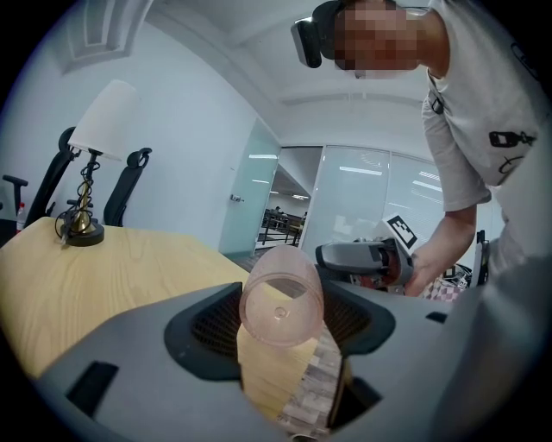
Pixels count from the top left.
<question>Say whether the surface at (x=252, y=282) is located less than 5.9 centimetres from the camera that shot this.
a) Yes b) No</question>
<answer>b) No</answer>
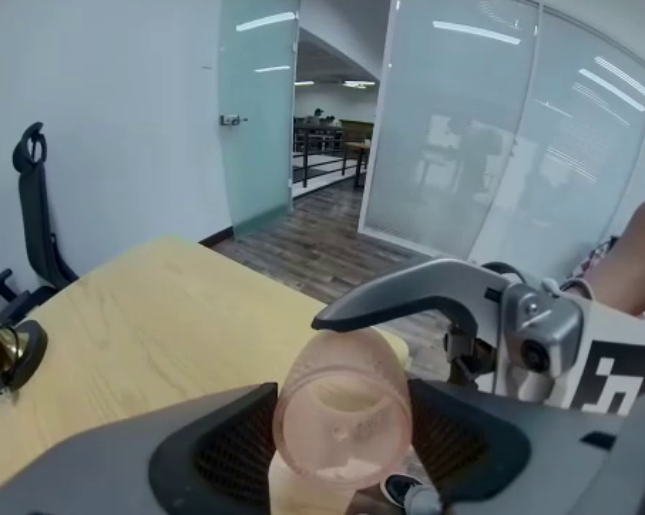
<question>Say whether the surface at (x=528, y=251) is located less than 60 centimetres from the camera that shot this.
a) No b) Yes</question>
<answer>a) No</answer>
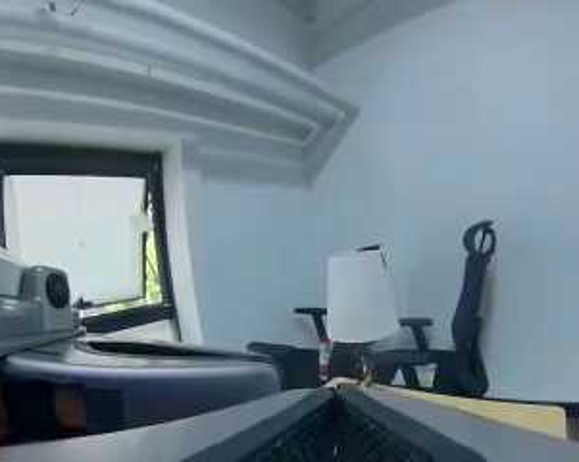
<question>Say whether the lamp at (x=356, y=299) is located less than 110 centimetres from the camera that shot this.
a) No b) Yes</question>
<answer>b) Yes</answer>
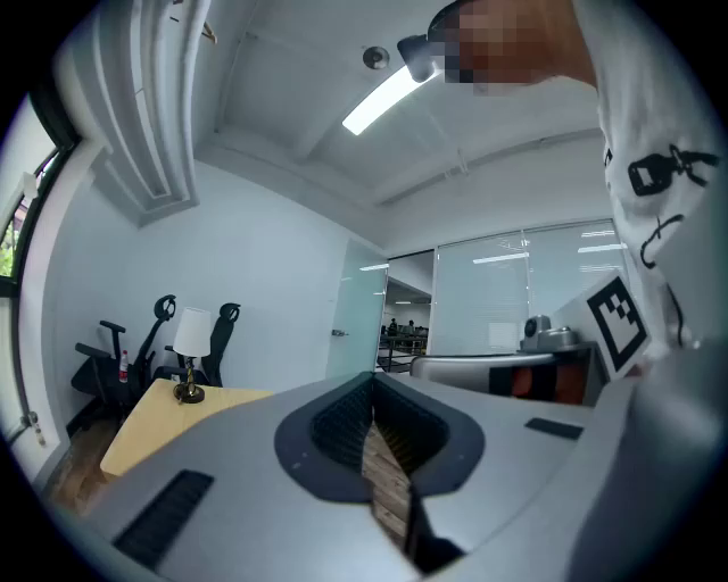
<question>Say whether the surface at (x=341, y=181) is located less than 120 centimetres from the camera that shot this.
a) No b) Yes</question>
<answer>a) No</answer>
